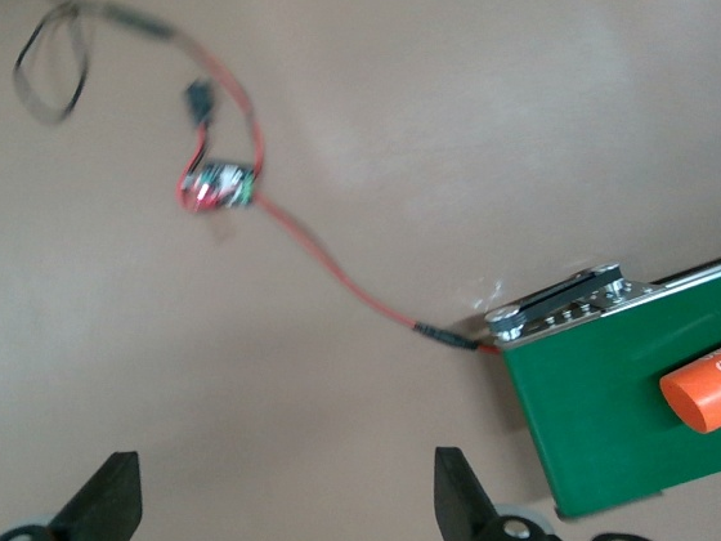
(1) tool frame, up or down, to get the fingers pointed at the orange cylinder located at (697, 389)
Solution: down
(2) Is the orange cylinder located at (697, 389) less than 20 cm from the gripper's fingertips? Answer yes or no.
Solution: no
